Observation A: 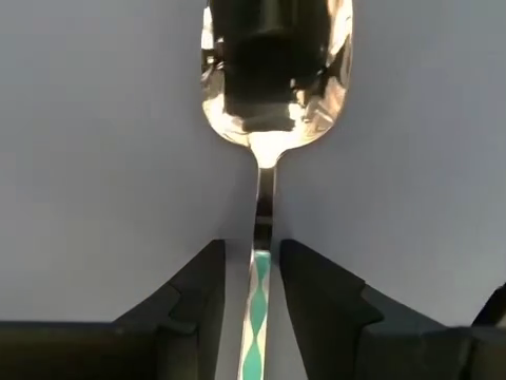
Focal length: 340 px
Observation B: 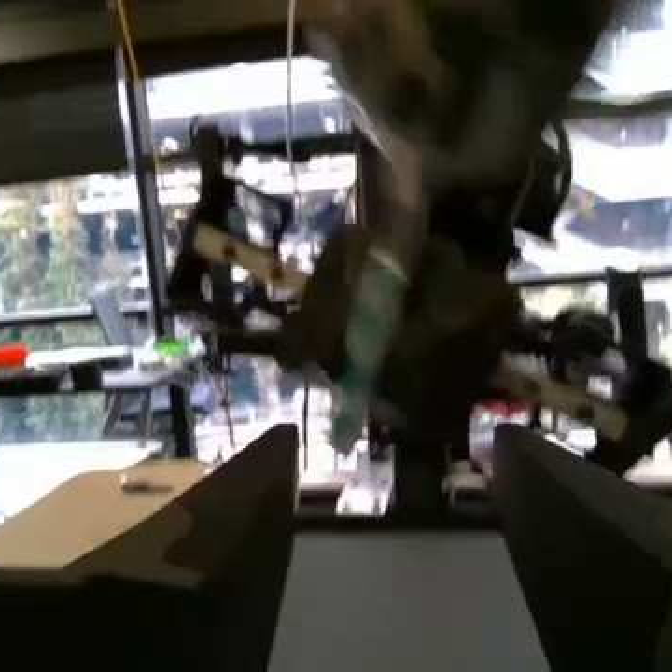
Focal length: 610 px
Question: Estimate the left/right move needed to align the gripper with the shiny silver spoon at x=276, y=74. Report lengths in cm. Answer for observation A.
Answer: right 0.3 cm

